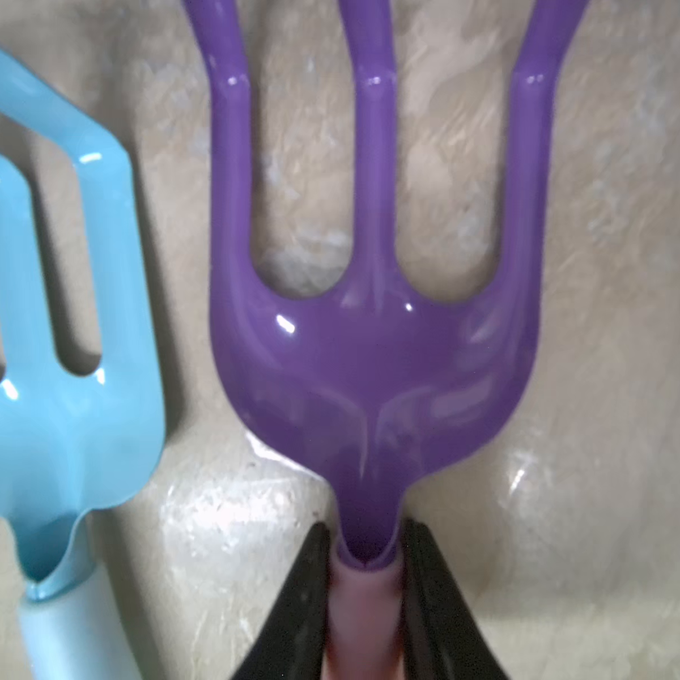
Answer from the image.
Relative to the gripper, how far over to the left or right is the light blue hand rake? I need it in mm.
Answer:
left 83
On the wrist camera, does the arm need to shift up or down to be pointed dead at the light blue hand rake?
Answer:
up
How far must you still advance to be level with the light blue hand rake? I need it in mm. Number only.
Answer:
12
